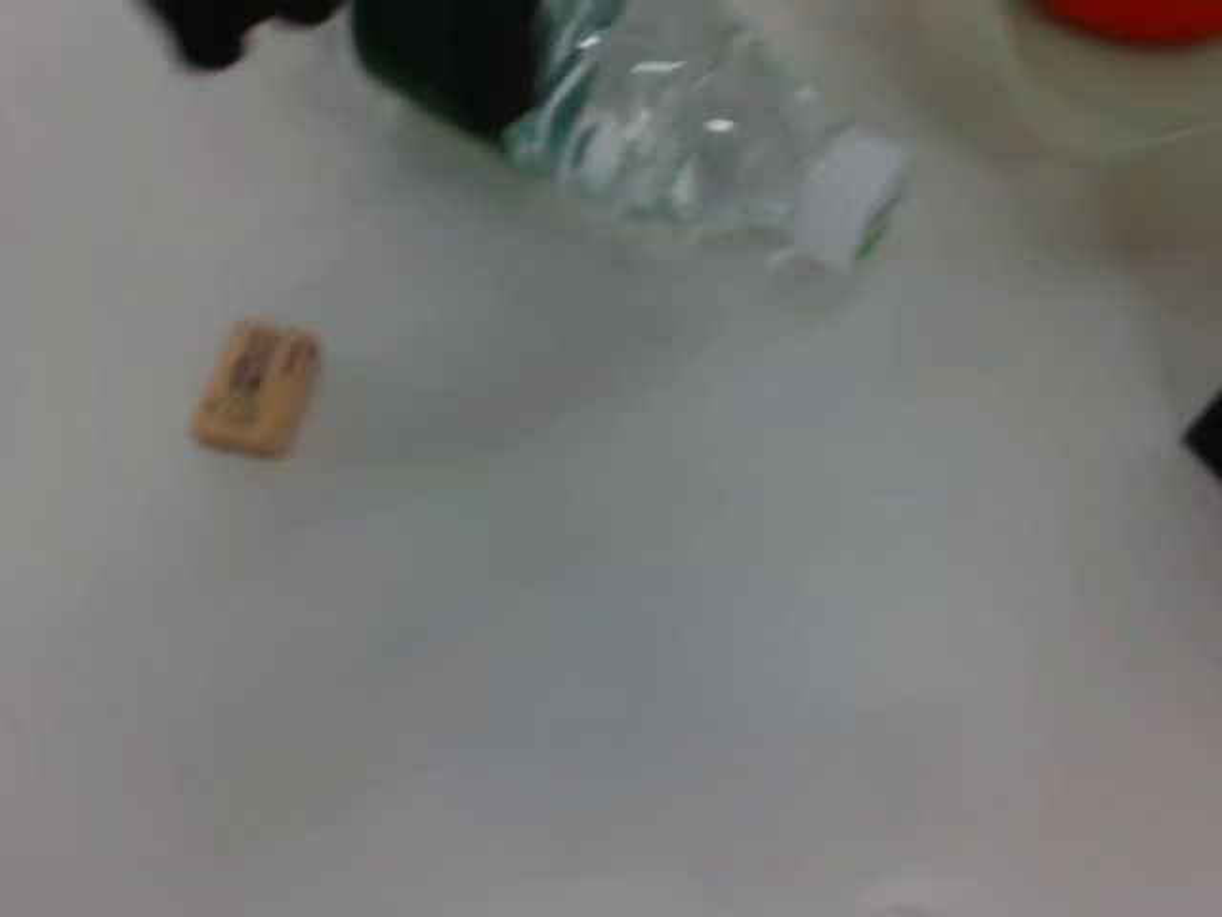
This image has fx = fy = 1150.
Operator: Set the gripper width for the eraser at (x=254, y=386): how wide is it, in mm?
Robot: roughly 24 millimetres
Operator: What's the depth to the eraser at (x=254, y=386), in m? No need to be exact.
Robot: Roughly 0.29 metres.
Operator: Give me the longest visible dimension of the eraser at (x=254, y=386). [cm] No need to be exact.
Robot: About 4 centimetres, I think.
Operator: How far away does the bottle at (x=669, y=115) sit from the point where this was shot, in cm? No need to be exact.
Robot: The camera is 29 centimetres from the bottle at (x=669, y=115).
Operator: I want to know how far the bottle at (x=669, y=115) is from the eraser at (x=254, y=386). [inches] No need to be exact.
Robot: They're about 5 inches apart.
